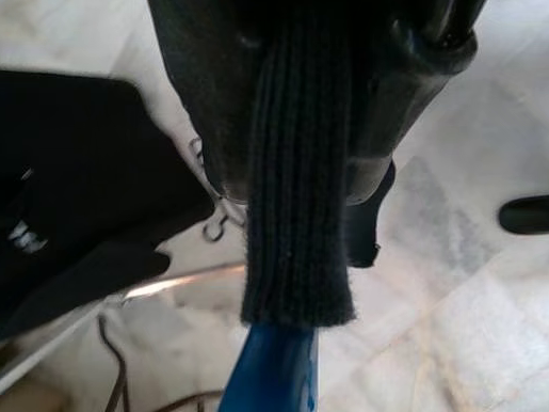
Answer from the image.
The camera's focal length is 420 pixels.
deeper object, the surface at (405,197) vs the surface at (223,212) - The surface at (223,212)
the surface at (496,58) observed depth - 68.9 centimetres
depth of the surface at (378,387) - 86.7 centimetres
